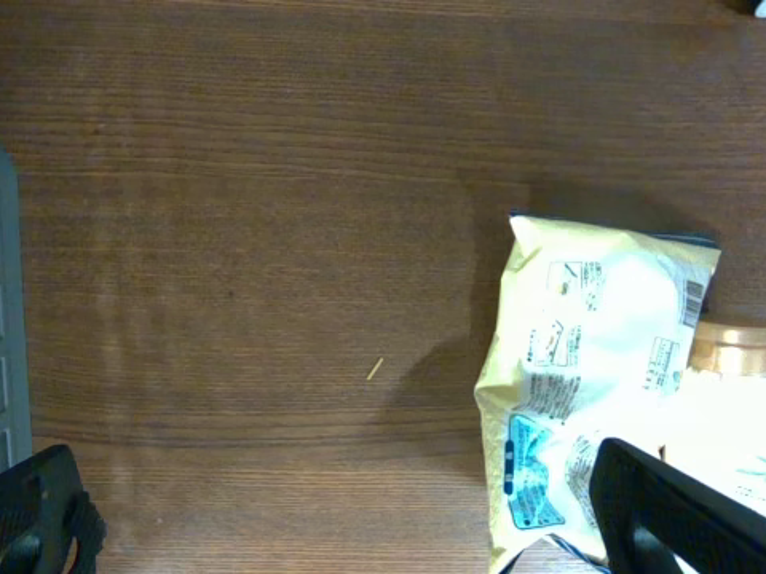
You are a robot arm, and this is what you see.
(1) State the lateral offset of the packet at (602, 286) with respect to the gripper tips. Answer in m.
Solution: 0.148 to the right
(2) What's the horizontal offset of the teal label at (535, 515) from the tool tip in this view? Answer in m.
Solution: 0.102 to the right
(3) Is the gripper going to be short of the teal label at (535, 515) even after moving 0.05 meters in the direction it points? Answer yes or no.
Solution: Yes.
(4) What's the along-axis gap between the gripper tips and the packet at (602, 286)? Answer in m.
Solution: 0.193
